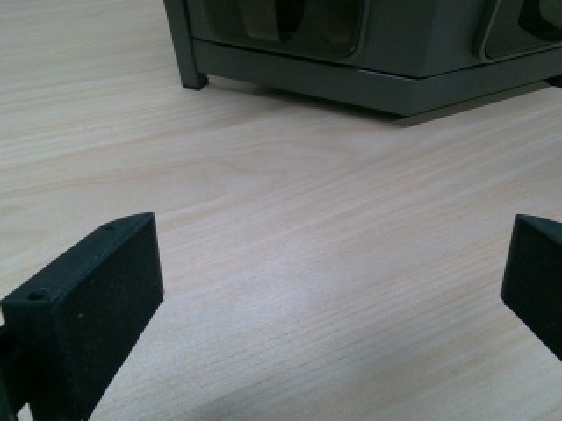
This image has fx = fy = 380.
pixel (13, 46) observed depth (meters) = 0.26
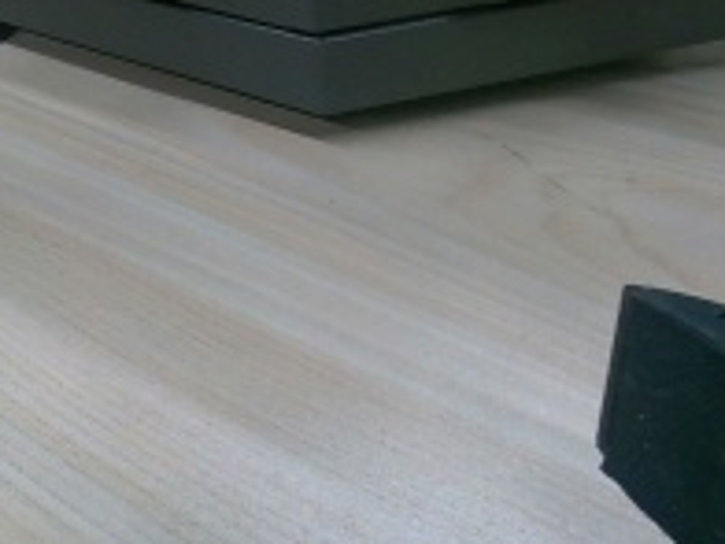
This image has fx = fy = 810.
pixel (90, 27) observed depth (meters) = 0.17
